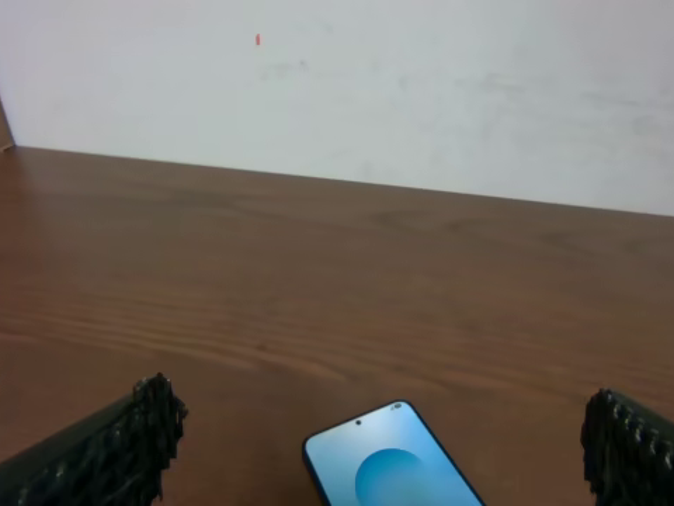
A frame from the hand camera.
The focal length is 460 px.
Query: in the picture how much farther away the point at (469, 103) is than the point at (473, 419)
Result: The point at (469, 103) is farther by 251 millimetres.
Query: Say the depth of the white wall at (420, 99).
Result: The camera is 551 millimetres from the white wall at (420, 99).
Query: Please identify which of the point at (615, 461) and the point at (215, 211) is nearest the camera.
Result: The point at (615, 461), I think.
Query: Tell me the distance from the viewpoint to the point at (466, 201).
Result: 582 millimetres, roughly.
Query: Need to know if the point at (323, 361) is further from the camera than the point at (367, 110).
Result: No
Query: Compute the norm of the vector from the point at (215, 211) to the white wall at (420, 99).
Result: Approximately 278 millimetres.
